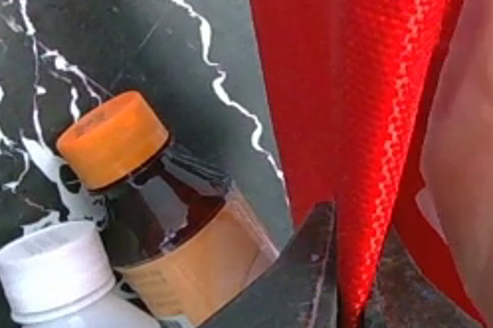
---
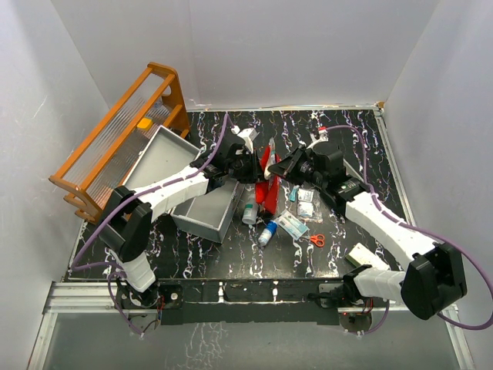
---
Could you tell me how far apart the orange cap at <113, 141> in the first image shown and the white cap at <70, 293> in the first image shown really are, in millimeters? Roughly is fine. Approximately 43 mm.
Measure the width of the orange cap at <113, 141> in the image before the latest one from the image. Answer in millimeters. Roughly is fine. Just about 27 mm.
